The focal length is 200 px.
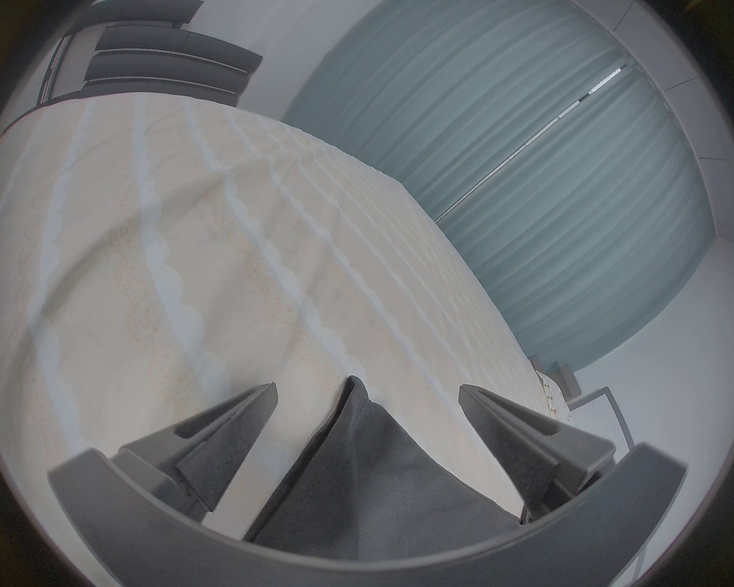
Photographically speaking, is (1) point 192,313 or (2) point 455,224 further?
(2) point 455,224

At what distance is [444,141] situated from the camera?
1019 mm

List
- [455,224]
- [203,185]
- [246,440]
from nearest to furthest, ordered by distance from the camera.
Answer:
[246,440]
[203,185]
[455,224]

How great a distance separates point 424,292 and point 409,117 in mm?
1400

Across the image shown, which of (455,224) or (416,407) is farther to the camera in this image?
(455,224)

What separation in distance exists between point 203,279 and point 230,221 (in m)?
0.061

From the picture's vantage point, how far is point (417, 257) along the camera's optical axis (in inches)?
15.62

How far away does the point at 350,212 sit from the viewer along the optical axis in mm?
300

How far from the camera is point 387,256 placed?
0.296 m

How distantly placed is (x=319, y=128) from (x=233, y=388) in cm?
195.4

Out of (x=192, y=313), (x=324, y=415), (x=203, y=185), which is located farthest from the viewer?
(x=203, y=185)

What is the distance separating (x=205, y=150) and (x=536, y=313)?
1.705 metres

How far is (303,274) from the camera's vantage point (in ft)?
0.528

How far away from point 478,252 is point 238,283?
1353 mm

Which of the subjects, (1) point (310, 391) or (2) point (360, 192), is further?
(2) point (360, 192)

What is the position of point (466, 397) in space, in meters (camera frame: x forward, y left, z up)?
(0.083, -0.048, -0.050)

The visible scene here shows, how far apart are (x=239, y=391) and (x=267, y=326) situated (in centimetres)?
4.3

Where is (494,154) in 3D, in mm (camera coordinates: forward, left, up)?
(915, -778, 846)

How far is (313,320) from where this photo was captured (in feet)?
0.468

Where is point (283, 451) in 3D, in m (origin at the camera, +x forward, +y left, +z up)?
(0.081, 0.043, -0.081)

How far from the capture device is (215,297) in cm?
10.1

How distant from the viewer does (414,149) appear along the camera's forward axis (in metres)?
1.117

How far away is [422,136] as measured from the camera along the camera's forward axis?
41.89 inches
